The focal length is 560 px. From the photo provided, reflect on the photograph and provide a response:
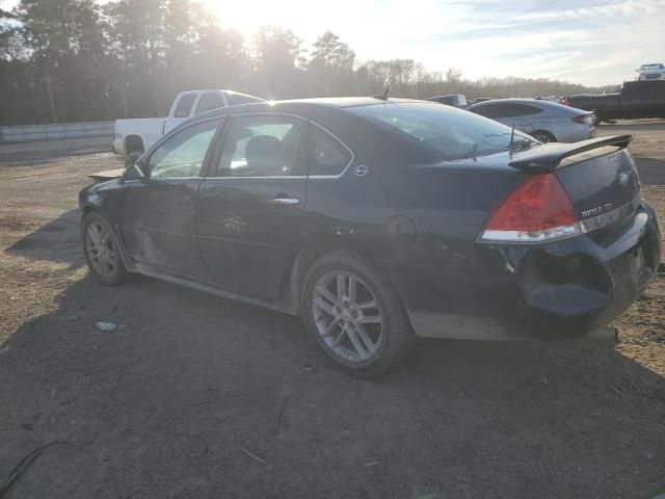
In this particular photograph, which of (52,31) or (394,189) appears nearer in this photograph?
(394,189)

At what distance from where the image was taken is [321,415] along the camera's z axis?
2998 mm

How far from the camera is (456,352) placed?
3592 millimetres

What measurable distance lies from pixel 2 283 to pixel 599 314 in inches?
213

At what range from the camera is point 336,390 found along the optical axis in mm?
3254

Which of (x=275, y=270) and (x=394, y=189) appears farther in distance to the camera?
(x=275, y=270)

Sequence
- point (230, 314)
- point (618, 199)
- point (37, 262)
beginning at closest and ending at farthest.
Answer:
point (618, 199) < point (230, 314) < point (37, 262)

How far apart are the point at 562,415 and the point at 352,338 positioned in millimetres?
1210

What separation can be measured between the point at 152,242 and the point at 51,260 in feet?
8.21

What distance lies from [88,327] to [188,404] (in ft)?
5.39

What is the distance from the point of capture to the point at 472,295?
2.78 meters

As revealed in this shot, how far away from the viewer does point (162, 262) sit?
4.60 metres

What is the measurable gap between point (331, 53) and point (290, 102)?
215 feet

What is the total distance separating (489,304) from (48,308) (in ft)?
12.7

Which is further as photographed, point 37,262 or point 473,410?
point 37,262

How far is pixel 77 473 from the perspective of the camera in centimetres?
261

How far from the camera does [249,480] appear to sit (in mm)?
2498

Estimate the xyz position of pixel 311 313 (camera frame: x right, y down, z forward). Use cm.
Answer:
(-13, 40, 352)

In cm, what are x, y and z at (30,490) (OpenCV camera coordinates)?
(-137, 109, 252)

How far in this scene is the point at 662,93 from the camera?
21.8 metres

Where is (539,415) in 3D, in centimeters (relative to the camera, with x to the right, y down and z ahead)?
(106, 85, 285)

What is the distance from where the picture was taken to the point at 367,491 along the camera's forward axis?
7.84ft

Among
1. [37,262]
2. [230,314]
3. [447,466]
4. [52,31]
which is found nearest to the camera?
[447,466]
